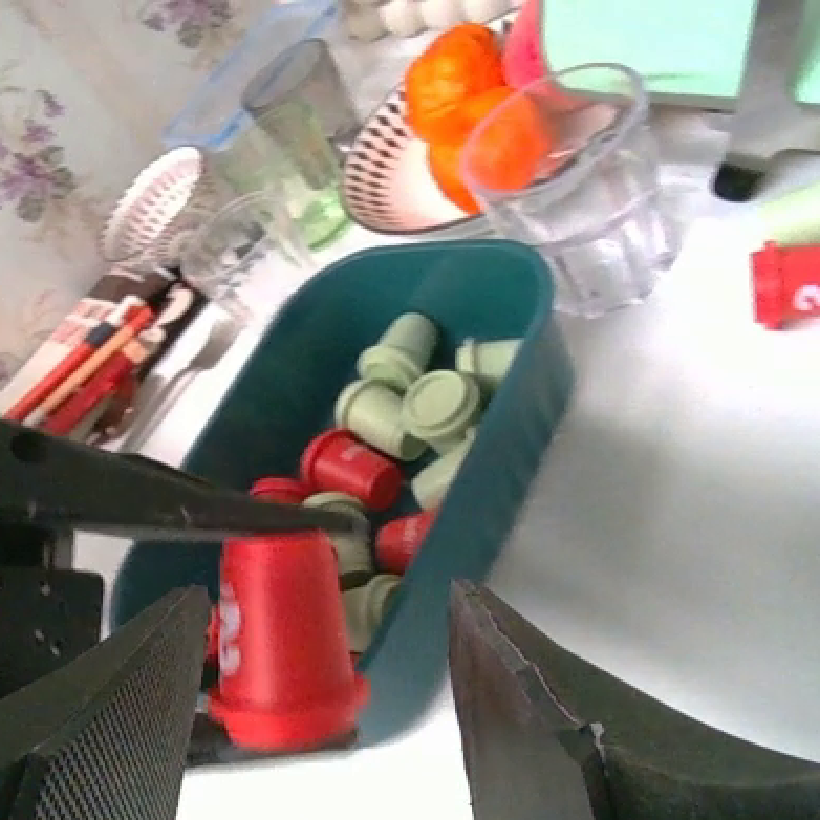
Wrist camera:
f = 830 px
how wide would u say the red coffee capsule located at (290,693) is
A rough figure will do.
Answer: 3 centimeters, roughly.
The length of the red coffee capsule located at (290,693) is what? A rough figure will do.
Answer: Estimated 5 centimeters.
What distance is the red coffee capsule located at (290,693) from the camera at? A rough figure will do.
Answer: About 17 centimeters from the camera.
